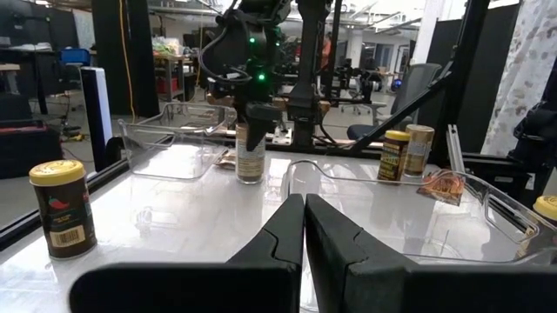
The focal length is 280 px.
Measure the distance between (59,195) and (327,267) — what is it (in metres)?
0.340

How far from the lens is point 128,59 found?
3.575 m

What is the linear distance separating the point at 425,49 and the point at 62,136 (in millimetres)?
4643

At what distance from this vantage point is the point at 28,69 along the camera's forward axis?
10.978 ft

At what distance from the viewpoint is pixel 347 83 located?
7.300 feet

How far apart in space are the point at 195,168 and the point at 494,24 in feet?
10.584

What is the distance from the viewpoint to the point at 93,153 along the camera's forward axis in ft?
7.535

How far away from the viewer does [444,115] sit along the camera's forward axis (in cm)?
69.9

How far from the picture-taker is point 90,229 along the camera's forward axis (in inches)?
13.52

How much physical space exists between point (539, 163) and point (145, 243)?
0.924 m

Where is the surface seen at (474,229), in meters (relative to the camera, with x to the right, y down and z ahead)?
(0.313, 0.113, 0.449)

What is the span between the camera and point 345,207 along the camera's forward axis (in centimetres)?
49.3

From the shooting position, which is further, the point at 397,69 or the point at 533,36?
the point at 397,69

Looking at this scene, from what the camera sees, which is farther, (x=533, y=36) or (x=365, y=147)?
(x=533, y=36)

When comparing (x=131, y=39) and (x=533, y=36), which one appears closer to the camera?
(x=533, y=36)

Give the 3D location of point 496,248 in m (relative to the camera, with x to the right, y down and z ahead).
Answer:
(0.313, 0.130, 0.404)

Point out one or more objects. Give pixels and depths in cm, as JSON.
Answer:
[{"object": "beige-lidded spice jar", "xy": [251, 161], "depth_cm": 53.4}]

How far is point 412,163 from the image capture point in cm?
61.7
